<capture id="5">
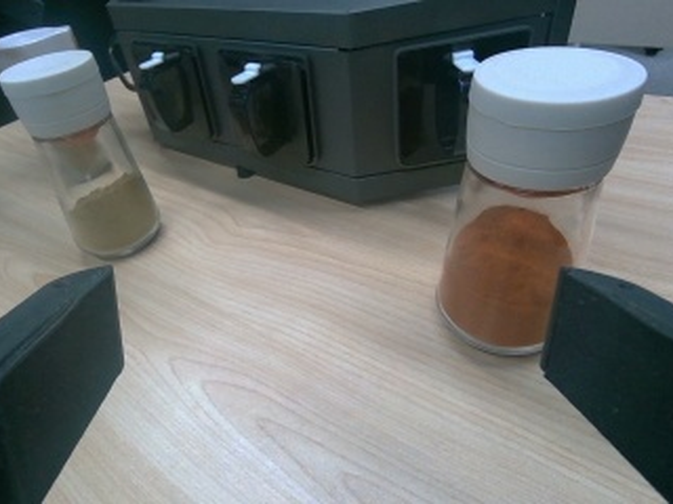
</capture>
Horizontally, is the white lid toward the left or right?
left
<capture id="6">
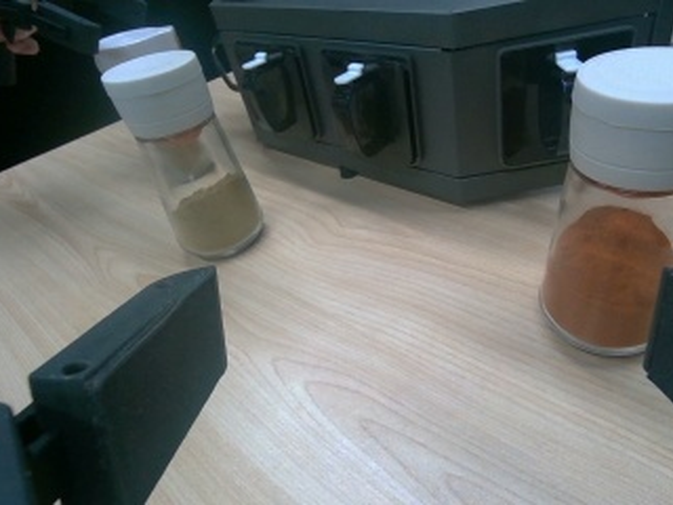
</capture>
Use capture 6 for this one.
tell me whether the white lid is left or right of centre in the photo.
left
